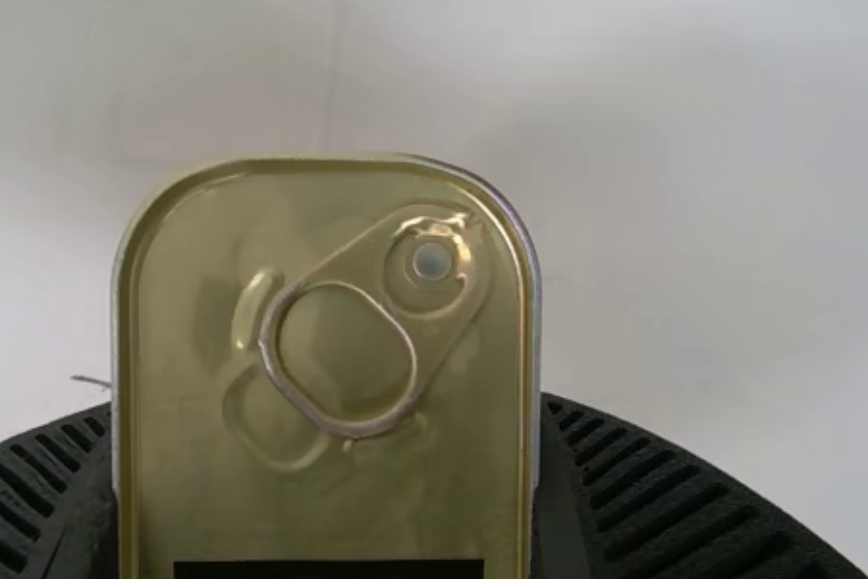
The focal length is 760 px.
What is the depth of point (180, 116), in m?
0.228
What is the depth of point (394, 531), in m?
0.096
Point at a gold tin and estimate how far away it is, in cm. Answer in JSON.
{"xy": [326, 317], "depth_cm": 9.6}
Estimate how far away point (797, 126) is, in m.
0.217
